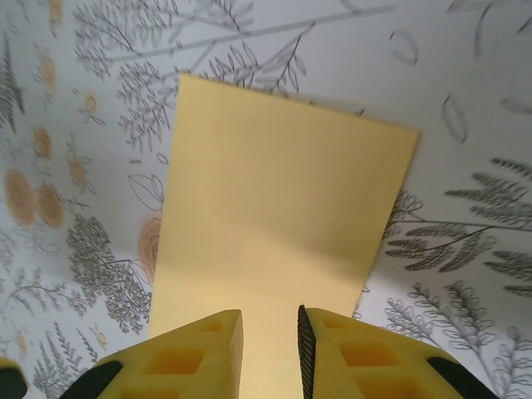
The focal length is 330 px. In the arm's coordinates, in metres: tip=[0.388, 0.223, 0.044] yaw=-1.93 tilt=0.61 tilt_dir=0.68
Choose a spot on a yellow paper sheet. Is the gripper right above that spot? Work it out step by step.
Yellow paper sheet: pixel (283, 186)
Where the gripper would land: (313, 286)
Error right in the image ≈ -0.011 m
Error up in the image ≈ 0.036 m
Image right, in the arm's axes = (cos(yaw), sin(yaw)) = (cos(-1.93), sin(-1.93)) = (-0.352, -0.936)
Image up, in the arm's axes = (-sin(yaw), cos(yaw)) = (0.936, -0.352)
Move = error right × image right + error up × image up = -0.011 × (-0.352, -0.936) + 0.036 × (0.936, -0.352) = (0.038, -0.002) m
Target = tip + move = (0.388, 0.223) + (0.038, -0.002) = (0.426, 0.221) m
Distance to move = √(0.038² + (-0.002)²) = 0.038 m
Lined up (within 0.02 m)? 0.038 ≥ 0.02, so no
